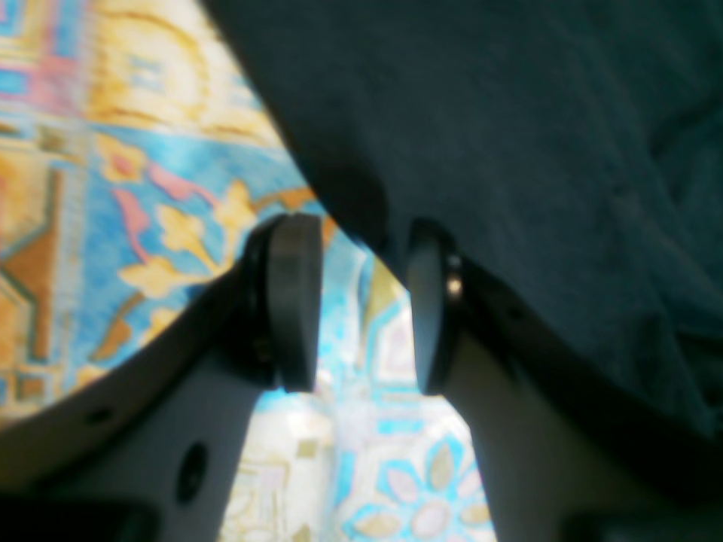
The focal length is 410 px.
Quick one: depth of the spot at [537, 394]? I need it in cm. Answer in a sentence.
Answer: The camera's distance to the spot at [537, 394] comes out to 6.1 cm.
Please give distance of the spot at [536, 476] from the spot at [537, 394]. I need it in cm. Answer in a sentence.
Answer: Measured point to point, the spot at [536, 476] and the spot at [537, 394] are 1.4 cm apart.
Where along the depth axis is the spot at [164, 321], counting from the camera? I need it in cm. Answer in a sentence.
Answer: The camera is separated from the spot at [164, 321] by 13.1 cm.
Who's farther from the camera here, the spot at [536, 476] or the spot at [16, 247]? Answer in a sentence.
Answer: Comparing the spot at [16, 247] and the spot at [536, 476], the more distant object is the spot at [16, 247].
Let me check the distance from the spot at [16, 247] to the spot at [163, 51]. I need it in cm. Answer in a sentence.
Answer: The distance from the spot at [16, 247] to the spot at [163, 51] is 7.2 cm.
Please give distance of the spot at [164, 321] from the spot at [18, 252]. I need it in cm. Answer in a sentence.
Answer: From the spot at [164, 321] to the spot at [18, 252] it is 4.5 cm.
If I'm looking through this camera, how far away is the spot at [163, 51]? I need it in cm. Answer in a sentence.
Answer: The z-distance from the camera to the spot at [163, 51] is 12.2 cm.
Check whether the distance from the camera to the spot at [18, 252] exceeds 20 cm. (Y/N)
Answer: N
